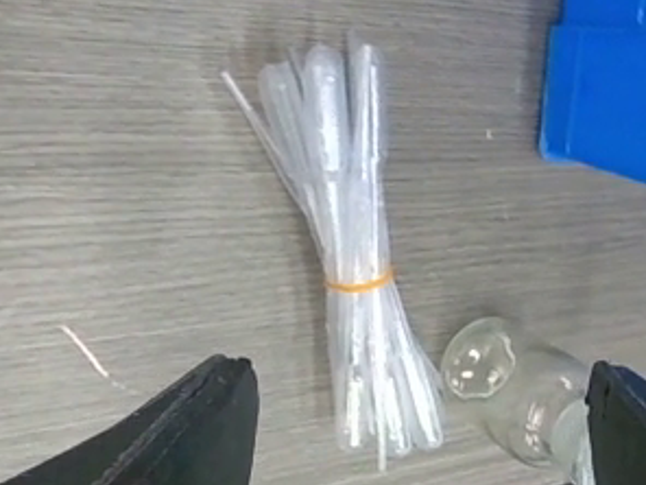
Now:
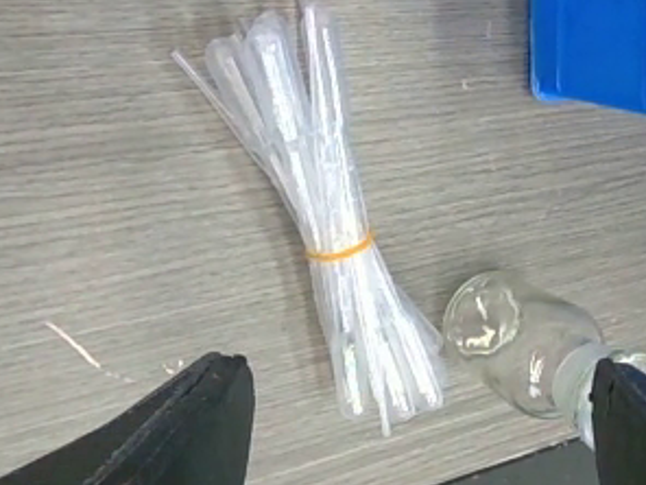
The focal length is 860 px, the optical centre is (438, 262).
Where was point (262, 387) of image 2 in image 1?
[263, 411]
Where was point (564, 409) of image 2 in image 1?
[560, 459]
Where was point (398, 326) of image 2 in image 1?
[405, 362]
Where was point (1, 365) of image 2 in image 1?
[10, 365]
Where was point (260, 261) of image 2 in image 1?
[277, 285]
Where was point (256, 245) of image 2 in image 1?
[274, 269]
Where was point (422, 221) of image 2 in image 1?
[433, 262]
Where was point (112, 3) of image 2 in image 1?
[170, 18]
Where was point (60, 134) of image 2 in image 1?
[102, 140]
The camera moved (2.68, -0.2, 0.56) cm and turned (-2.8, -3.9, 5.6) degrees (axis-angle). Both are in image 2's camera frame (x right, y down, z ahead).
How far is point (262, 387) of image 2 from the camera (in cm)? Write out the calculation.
Same point in image 1: (263, 411)
Lens distortion: small
Corrected for the turn = (263, 411) rotated by (2.8, 3.9, -5.6) degrees = (337, 380)
Parallax in x = 337 − 262 = 75 px
Pixels from centre = 337 − 438 = -101 px
Depth = (focal length × move right − pixels from centre × move ahead) ÷ parallax = (860 × 2.68 − (-101) × 0.56) ÷ 75 = (2304.8 − (-56.56)) ÷ 75 = 2361.36 ÷ 75 = 31.5 cm
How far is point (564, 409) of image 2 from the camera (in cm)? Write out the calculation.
Same point in image 1: (560, 459)
Lens distortion: small
Corrected for the turn = (560, 459) rotated by (2.8, 3.9, -5.6) degrees = (636, 402)
Parallax in x = 636 − 564 = 72 px
Pixels from centre = 636 − 438 = 198 px
Depth = (focal length × move right − pixels from centre × move ahead) ÷ parallax = (860 × 2.68 − 198 × 0.56) ÷ 72 = (2304.8 − 110.88) ÷ 72 = 2193.92 ÷ 72 = 30.5 cm
